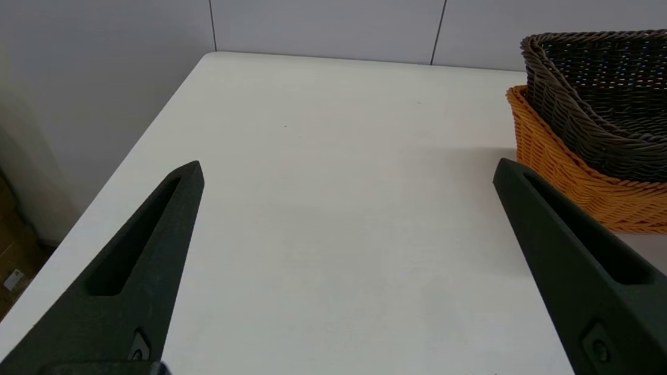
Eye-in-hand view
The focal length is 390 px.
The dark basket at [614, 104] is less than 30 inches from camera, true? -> yes
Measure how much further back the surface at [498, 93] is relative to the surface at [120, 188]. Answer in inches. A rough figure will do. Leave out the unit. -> 11
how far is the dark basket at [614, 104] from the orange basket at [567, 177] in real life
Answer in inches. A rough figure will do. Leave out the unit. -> 9
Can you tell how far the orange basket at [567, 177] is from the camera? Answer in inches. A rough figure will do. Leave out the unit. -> 14
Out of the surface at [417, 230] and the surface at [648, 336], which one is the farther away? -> surface at [417, 230]
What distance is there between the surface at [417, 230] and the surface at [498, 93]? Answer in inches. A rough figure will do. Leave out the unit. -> 16
